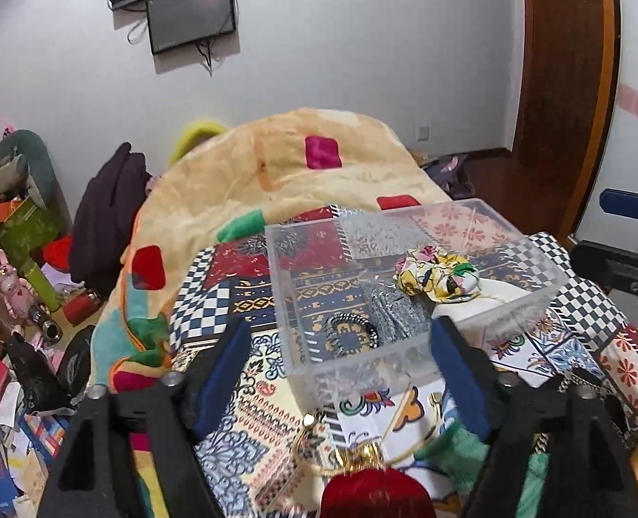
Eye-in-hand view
3D distance between point <536, 272> and the green cloth at <474, 455> = 19 centimetres.
3D distance between the floral scrunchie at <438, 280> and the patterned cloth at <266, 450> = 19 centimetres.
3D distance between the yellow patchwork blanket at <294, 176> and point <129, 374> = 50 centimetres.
